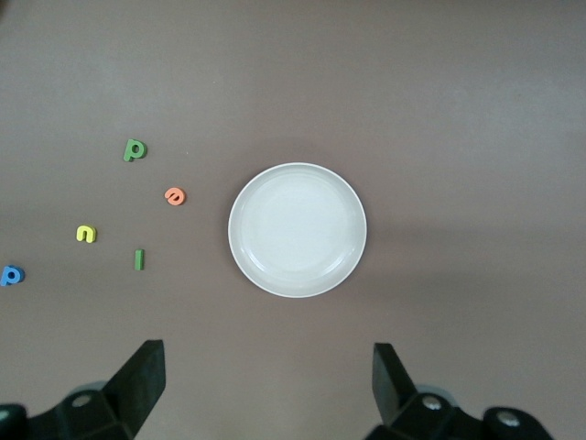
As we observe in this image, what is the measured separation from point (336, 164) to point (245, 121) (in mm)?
143

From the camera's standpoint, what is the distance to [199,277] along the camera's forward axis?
0.544 m

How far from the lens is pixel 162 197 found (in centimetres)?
51.8

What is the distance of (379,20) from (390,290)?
1.278ft

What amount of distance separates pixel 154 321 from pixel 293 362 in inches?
9.14

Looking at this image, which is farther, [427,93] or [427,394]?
[427,93]

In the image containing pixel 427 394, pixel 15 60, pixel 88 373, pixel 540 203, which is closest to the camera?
pixel 427 394

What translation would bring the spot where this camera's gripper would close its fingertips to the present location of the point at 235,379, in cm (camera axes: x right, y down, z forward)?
(-8.7, 20.1, 41.7)

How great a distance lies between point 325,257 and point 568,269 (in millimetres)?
386

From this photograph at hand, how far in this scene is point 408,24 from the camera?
0.480m

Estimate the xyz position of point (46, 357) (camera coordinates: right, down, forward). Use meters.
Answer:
(-0.402, 0.219, 0.566)

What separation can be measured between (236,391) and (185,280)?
20.8cm

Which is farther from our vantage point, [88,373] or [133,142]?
[88,373]

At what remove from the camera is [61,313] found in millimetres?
551

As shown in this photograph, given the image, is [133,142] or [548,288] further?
[548,288]

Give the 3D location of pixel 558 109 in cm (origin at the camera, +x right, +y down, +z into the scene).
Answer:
(38.1, -16.2, 50.7)

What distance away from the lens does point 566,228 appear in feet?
1.778

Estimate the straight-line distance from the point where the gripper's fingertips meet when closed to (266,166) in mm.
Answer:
377

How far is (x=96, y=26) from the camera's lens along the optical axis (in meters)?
0.471

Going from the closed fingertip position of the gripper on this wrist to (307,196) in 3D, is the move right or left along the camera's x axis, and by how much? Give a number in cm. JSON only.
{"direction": "right", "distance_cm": 2.8}

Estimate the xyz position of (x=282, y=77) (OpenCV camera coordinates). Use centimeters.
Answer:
(-1.8, -19.9, 48.9)

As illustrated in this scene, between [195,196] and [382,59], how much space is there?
328 millimetres

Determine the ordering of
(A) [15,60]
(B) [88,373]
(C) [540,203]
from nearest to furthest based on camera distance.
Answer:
(A) [15,60]
(C) [540,203]
(B) [88,373]

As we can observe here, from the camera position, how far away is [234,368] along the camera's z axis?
1.893 feet

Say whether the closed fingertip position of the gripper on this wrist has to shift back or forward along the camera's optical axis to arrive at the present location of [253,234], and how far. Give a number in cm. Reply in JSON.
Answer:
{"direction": "forward", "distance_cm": 36.4}

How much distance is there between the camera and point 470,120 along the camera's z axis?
0.507m

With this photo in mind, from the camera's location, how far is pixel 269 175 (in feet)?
1.634
